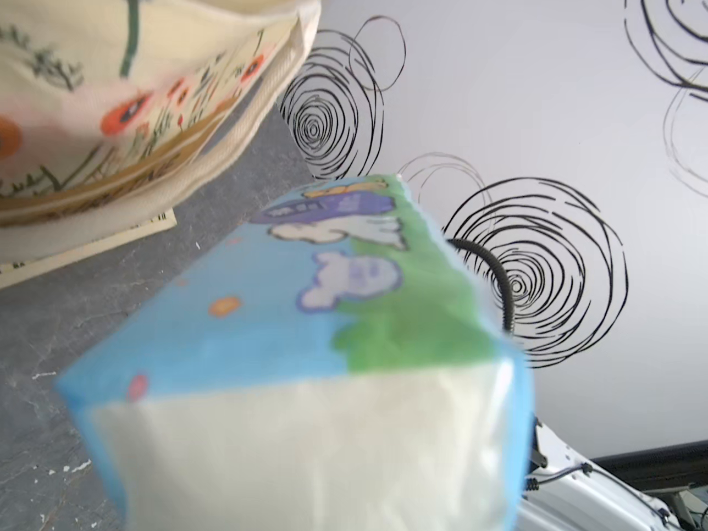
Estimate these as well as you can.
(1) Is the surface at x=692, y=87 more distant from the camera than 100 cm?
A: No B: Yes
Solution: A
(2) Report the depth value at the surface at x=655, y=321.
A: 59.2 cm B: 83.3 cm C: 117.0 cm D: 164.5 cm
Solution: A
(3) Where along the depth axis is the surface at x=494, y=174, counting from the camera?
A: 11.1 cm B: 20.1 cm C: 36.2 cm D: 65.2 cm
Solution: D
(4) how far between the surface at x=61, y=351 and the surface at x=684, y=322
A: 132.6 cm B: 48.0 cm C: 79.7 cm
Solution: C
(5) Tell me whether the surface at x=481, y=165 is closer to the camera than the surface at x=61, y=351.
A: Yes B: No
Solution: B
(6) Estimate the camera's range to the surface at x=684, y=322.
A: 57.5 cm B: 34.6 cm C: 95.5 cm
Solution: A
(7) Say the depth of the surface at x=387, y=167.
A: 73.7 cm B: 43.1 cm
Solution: A
